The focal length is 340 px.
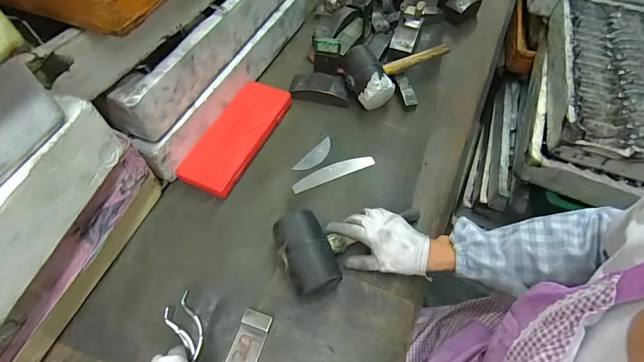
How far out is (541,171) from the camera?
77.1 centimetres

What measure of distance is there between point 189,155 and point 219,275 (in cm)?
23.0

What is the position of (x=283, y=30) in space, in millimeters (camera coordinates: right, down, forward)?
(-87, -340, 767)

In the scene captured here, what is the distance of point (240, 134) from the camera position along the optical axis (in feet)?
2.111

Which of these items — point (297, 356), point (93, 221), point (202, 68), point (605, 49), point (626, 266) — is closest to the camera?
point (626, 266)

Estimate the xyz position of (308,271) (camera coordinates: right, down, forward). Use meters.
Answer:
(-0.018, 0.121, 0.457)

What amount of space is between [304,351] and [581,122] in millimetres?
752

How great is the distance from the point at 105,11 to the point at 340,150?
41.3 centimetres

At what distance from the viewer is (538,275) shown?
1.419ft

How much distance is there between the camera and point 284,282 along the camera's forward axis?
514 millimetres

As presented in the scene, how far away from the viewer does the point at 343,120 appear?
0.694 metres

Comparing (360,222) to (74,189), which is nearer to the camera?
(74,189)

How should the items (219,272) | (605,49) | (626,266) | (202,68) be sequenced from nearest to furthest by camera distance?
(626,266)
(219,272)
(202,68)
(605,49)

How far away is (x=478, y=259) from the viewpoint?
1.450ft

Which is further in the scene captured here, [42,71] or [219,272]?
[219,272]

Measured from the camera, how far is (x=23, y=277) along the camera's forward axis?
320 millimetres

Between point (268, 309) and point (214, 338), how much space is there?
0.081 metres

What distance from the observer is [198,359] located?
0.451 m

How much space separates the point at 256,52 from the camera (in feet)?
2.317

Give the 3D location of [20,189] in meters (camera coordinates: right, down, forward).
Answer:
(-0.267, 0.008, 0.301)

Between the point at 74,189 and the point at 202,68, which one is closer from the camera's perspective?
the point at 74,189

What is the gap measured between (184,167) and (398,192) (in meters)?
0.381
